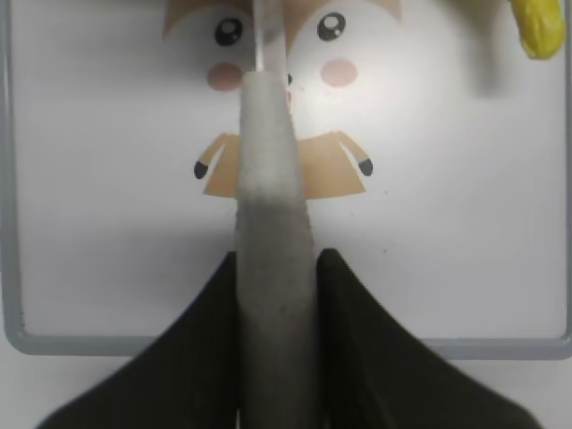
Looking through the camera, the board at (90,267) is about 16 cm away.
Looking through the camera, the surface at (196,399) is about 6 cm away.
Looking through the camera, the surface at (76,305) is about 16 cm away.
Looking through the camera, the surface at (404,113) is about 15 cm away.
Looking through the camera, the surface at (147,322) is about 16 cm away.
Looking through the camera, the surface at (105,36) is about 16 cm away.
